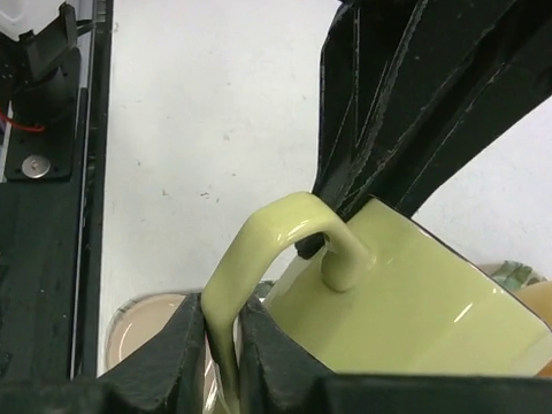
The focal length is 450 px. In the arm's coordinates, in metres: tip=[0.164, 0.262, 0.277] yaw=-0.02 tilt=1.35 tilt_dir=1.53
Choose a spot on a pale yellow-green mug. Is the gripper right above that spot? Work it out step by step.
Pale yellow-green mug: pixel (385, 301)
Going straight down, the gripper lands at: (222, 304)
Gap right in the image ≈ 0.042 m
Gap up in the image ≈ -0.009 m
Image right, in the arm's axes = (cos(yaw), sin(yaw)) = (cos(-0.02), sin(-0.02)) = (1.000, -0.020)
Image up, in the arm's axes = (-sin(yaw), cos(yaw)) = (0.020, 1.000)
Move = gap right × image right + gap up × image up = 0.042 × (1.000, -0.020) + (-0.009) × (0.020, 1.000) = (0.042, -0.010) m
Target = tip + move = (0.164, 0.262) + (0.042, -0.010) = (0.206, 0.252) m
Distance to move = √(0.042² + (-0.010)²) = 0.043 m
Lined up (within 0.02 m)? 0.043 ≥ 0.02, so no
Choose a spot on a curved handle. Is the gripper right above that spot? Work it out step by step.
Curved handle: pixel (298, 215)
Going straight down, the gripper lands at: (222, 304)
Gap right in the image ≈ 0.016 m
Gap up in the image ≈ 0.005 m
Image right, in the arm's axes = (cos(yaw), sin(yaw)) = (cos(-0.02), sin(-0.02)) = (1.000, -0.020)
Image up, in the arm's axes = (-sin(yaw), cos(yaw)) = (0.020, 1.000)
Move = gap right × image right + gap up × image up = 0.016 × (1.000, -0.020) + 0.005 × (0.020, 1.000) = (0.016, 0.005) m
Target = tip + move = (0.164, 0.262) + (0.016, 0.005) = (0.180, 0.267) m
Distance to move = √(0.016² + 0.005²) = 0.017 m
Lined up (within 0.02 m)? 0.017 < 0.02, so yes
